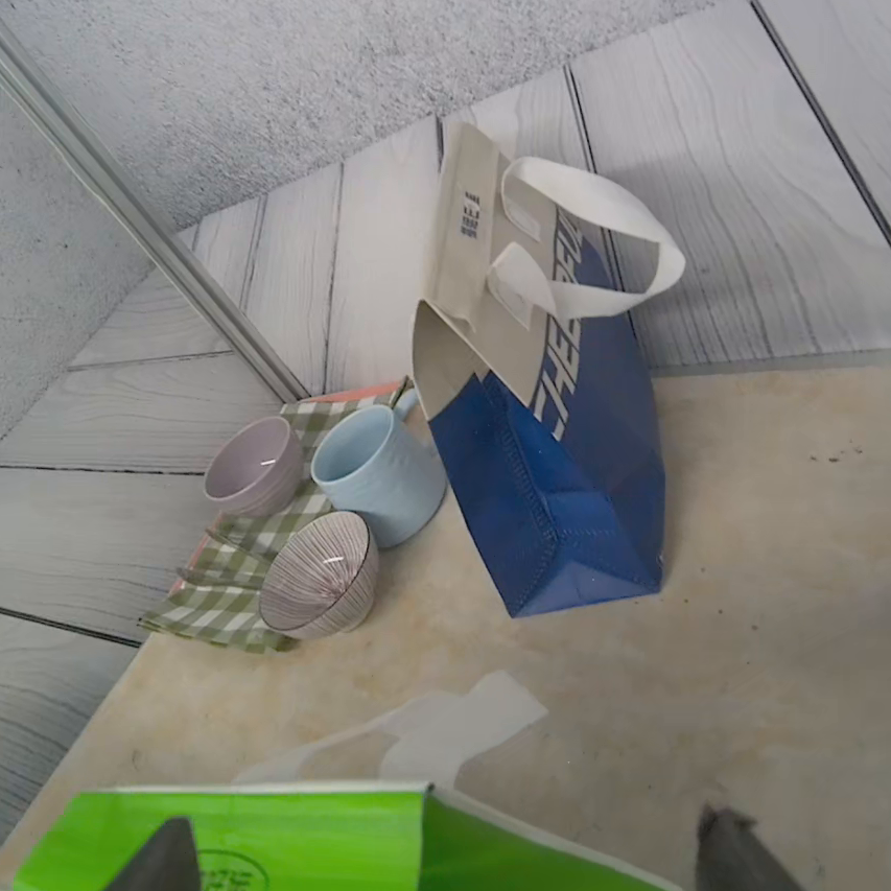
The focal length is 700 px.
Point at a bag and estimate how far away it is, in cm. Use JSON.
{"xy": [523, 355], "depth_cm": 37.9}
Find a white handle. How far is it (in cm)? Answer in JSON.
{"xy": [586, 194], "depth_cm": 40.3}
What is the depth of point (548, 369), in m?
0.393
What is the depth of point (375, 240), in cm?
67.3
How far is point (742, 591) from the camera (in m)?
0.437
